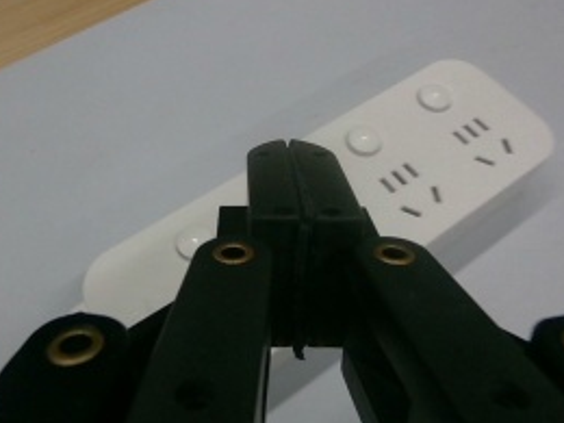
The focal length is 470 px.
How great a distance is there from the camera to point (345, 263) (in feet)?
0.266

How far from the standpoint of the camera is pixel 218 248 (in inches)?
3.04

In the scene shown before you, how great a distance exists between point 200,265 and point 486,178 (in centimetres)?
16.1

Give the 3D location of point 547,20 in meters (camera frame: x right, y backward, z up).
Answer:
(0.161, -0.293, 0.116)

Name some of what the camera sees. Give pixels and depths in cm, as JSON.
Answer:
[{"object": "white power strip", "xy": [400, 163], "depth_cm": 20.3}]

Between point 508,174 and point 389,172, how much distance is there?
4.9 cm

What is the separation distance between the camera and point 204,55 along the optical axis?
0.273 m

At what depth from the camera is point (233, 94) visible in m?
0.259

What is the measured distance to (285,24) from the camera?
0.941ft

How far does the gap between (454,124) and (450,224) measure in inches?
2.00

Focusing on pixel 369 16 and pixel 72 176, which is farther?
pixel 369 16

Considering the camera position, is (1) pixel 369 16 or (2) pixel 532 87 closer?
(2) pixel 532 87

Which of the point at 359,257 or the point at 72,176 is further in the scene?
the point at 72,176

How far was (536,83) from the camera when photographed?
0.267 m

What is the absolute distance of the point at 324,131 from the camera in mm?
210

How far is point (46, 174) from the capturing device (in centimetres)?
23.0

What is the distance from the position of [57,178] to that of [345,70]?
6.56 inches

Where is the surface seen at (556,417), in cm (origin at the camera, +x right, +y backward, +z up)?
(2.8, -5.0, -2.1)
